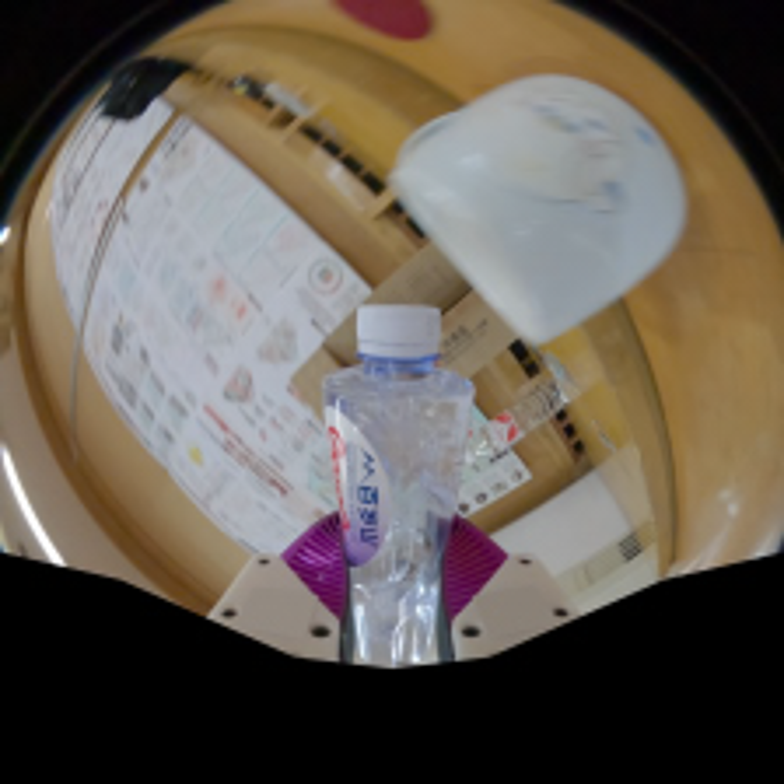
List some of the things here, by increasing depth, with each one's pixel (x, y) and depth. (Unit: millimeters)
brown cardboard box: [474, 334]; 480 mm
clear plastic packaging: [547, 393]; 494 mm
large printed paper sheet: [208, 295]; 713 mm

